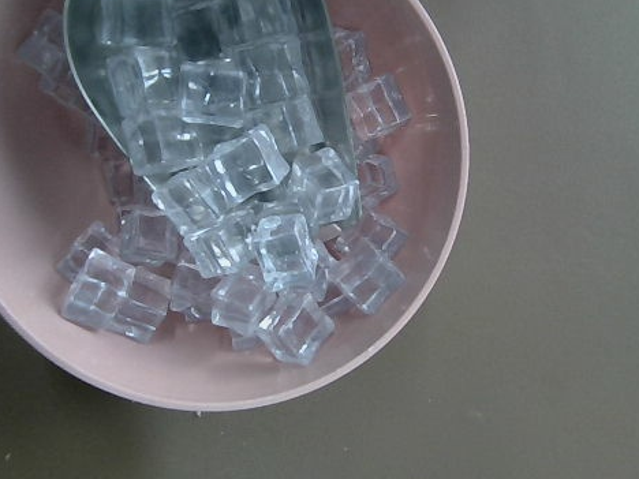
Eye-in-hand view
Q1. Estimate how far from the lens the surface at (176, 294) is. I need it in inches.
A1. 11.3in

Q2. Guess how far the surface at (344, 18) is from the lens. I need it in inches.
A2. 11.4in

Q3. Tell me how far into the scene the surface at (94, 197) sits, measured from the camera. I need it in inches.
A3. 12.4in

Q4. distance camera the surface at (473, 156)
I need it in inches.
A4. 14.0in

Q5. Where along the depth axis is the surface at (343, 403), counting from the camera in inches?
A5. 14.1in

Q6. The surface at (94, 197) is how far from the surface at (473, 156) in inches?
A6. 8.0in

